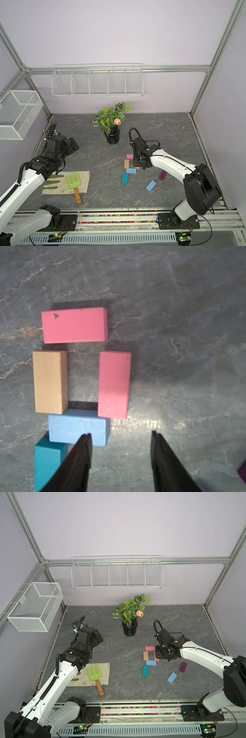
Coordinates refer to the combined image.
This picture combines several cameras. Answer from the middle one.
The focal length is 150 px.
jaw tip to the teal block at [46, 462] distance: 11.6 centimeters.
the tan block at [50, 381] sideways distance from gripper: 7.0 centimeters to the left.
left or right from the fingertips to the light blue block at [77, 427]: Left.
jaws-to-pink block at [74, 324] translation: 4.3 centimeters to the left, 5.2 centimeters up, 7.6 centimeters forward.
